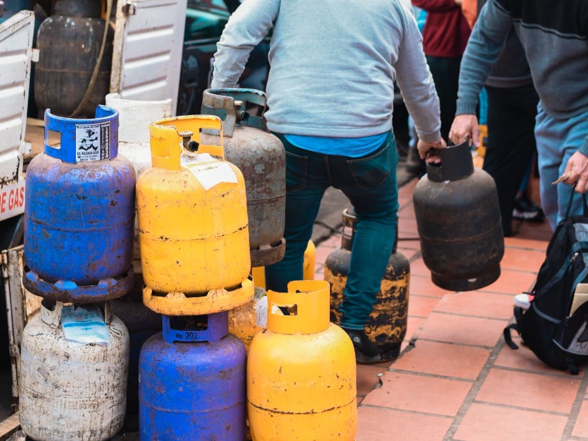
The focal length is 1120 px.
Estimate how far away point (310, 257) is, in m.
5.023
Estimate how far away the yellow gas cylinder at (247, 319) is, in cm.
416.8
